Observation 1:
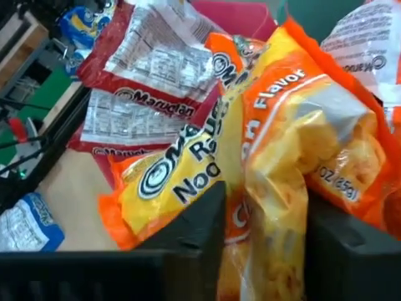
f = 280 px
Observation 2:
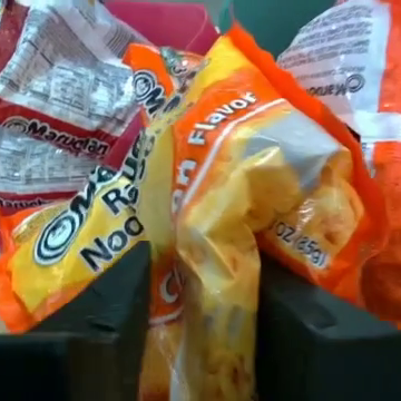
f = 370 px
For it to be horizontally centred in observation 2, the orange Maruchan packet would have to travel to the left.
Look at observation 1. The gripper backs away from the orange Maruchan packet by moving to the left.
